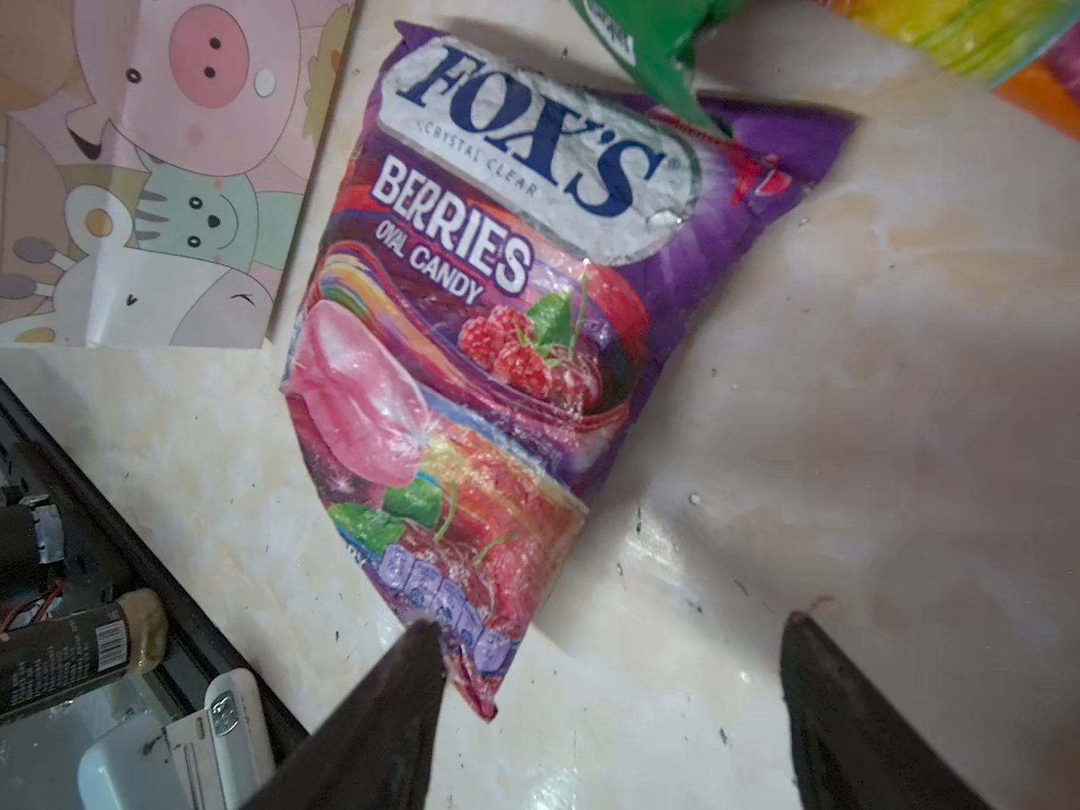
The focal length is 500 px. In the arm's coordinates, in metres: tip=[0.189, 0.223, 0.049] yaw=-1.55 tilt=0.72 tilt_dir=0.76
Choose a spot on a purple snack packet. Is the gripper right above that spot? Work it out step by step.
Purple snack packet: at (541, 217)
Going straight down, the gripper lands at: (679, 574)
Error right in the picture ≈ -0.016 m
Error up in the picture ≈ 0.079 m
Picture right, in the arm's axes = (cos(yaw), sin(yaw)) = (cos(-1.55), sin(-1.55)) = (0.021, -1.000)
Picture up, in the arm's axes = (-sin(yaw), cos(yaw)) = (1.000, 0.021)
Move = error right × picture right + error up × picture up = -0.016 × (0.021, -1.000) + 0.079 × (1.000, 0.021) = (0.079, 0.018) m
Goal = tip + move = (0.189, 0.223) + (0.079, 0.018) = (0.268, 0.241) m
Length of the move = √(0.079² + 0.018²) = 0.081 m
Lined up (within 0.02 m)? 0.081 ≥ 0.02, so no
